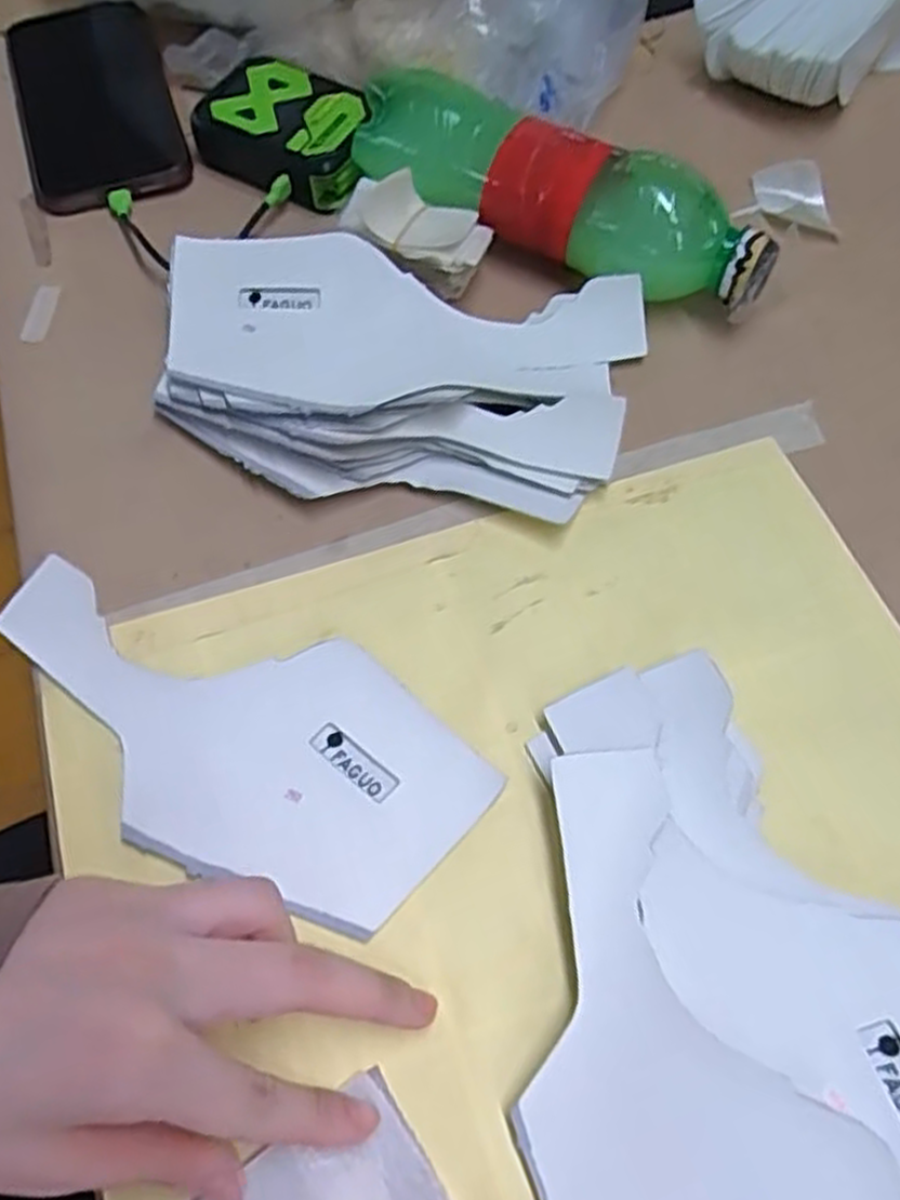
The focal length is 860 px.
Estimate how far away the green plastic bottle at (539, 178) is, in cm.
40.9
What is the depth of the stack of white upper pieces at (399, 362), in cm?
37.2
